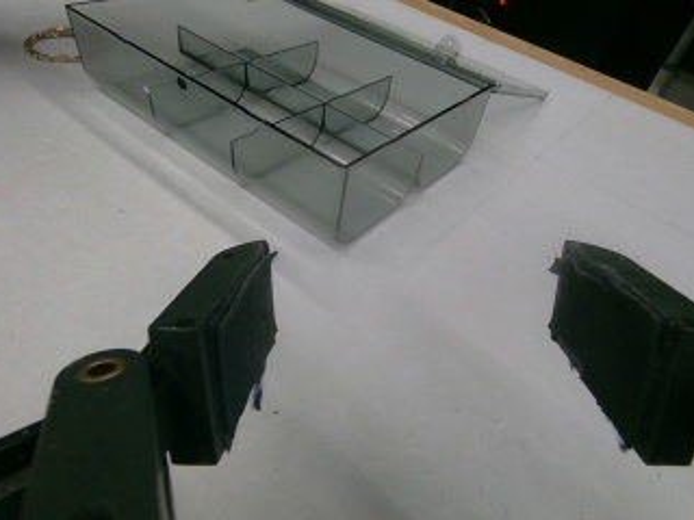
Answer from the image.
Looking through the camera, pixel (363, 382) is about 161 millimetres away.
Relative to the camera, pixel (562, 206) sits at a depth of 249 millimetres.
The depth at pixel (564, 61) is 450 millimetres.
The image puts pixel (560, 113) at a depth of 330 millimetres.
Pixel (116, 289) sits 175 millimetres from the camera.
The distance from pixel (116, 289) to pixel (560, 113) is 308 millimetres.
